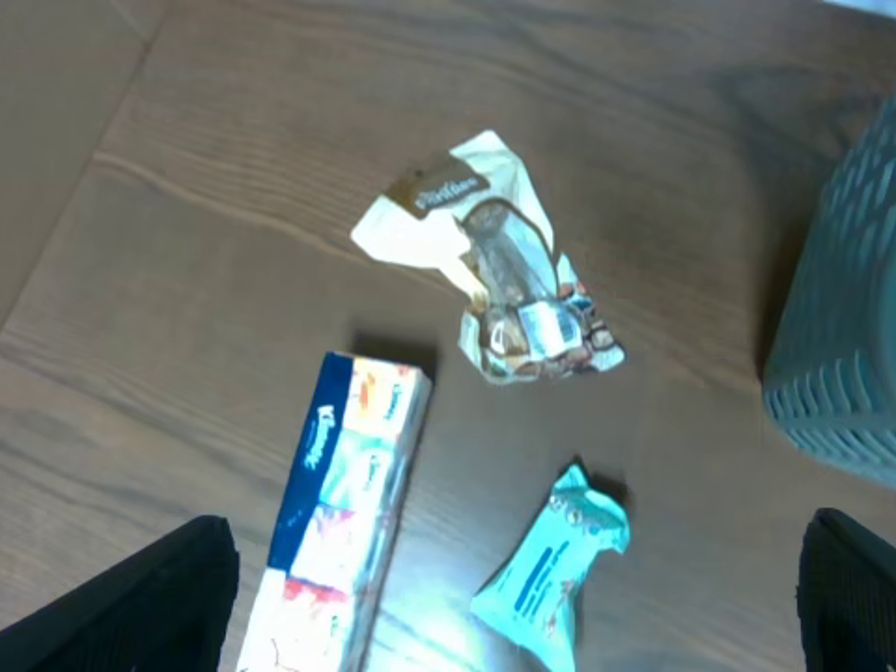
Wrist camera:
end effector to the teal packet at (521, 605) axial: 22 cm
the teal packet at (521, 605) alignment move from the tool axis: 4 cm to the right; 27 cm down
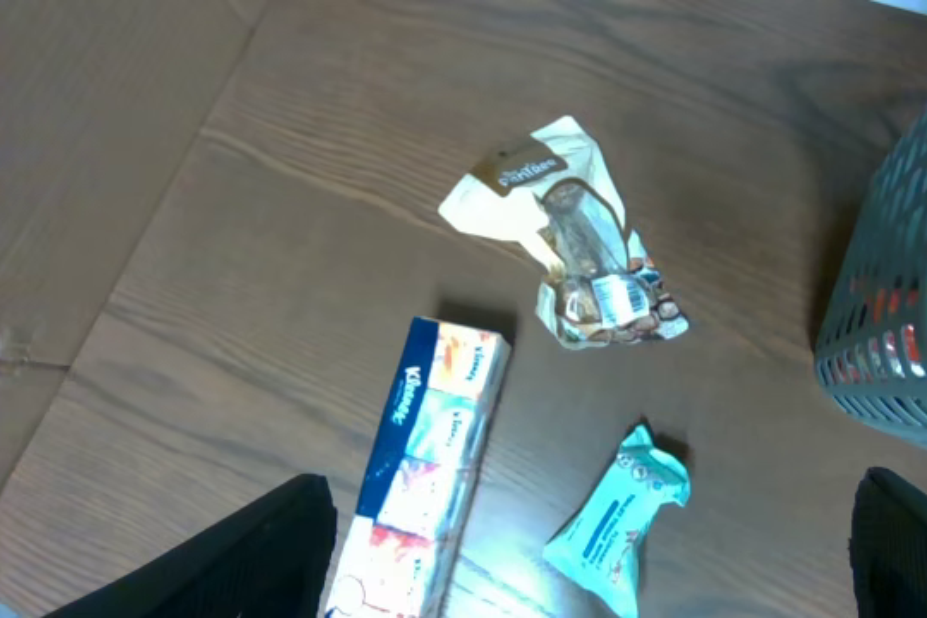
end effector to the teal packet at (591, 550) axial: 22 cm
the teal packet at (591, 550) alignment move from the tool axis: 3 cm to the right; 27 cm down
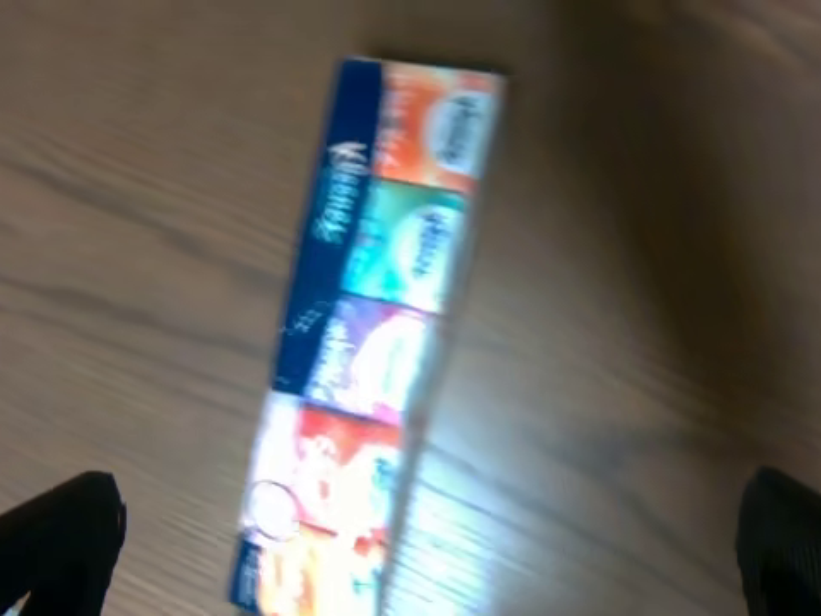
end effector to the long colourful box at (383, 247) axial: 16 cm
